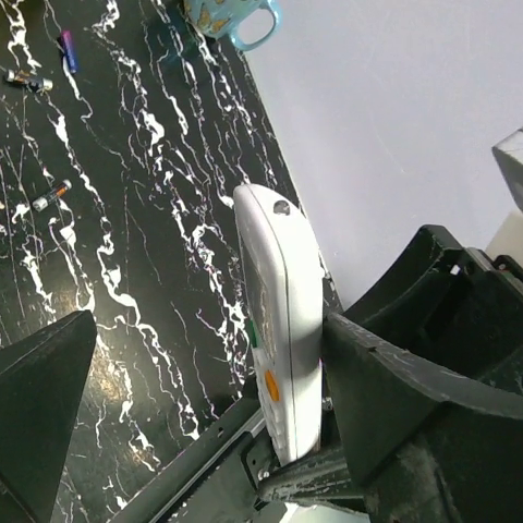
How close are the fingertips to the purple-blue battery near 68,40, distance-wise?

16.4 inches.

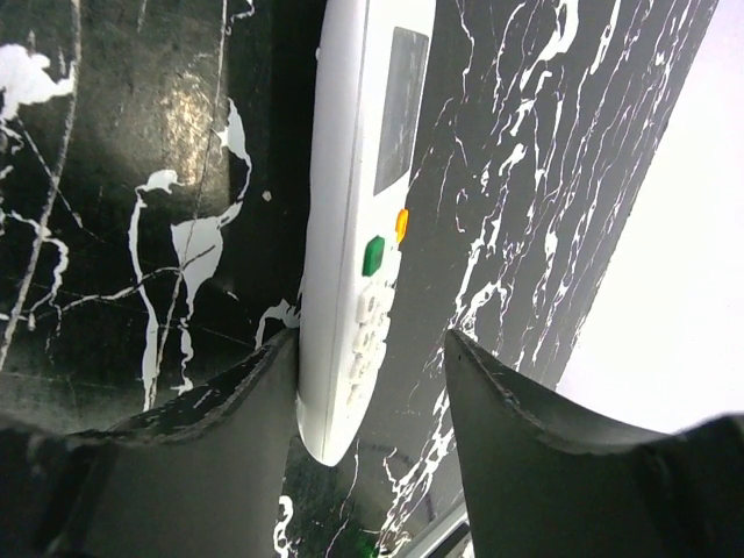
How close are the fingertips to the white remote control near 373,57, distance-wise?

3.3 inches.

